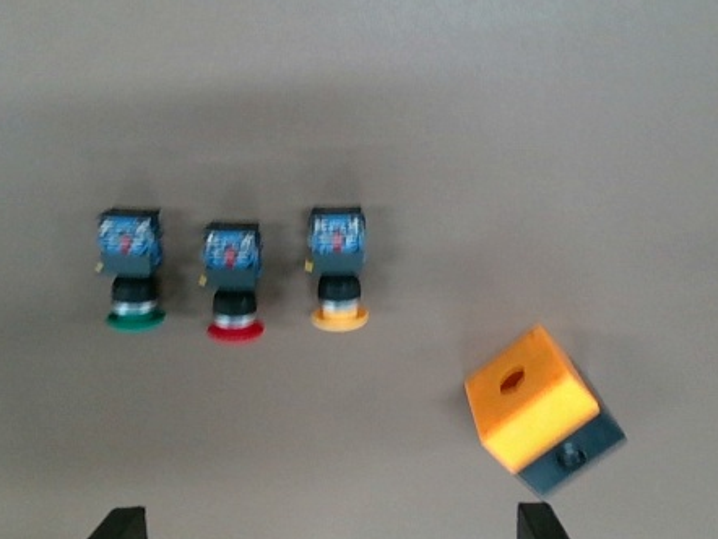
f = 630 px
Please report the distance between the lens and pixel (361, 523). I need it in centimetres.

52.1 centimetres.

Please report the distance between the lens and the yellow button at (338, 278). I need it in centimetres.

41.9 centimetres.

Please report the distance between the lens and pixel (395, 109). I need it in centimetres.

40.2 centimetres.

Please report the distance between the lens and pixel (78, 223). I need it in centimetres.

43.0 centimetres.

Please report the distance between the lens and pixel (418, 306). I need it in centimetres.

45.0 centimetres.

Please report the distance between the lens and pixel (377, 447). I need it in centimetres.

49.3 centimetres.

